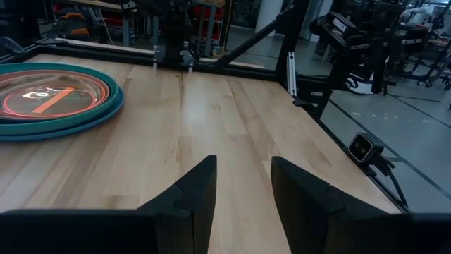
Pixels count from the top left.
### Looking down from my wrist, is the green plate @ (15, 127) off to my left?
Yes

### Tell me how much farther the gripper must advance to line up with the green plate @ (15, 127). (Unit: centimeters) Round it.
18

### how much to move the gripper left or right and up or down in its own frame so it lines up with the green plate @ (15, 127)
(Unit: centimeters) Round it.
29 left, then 4 down

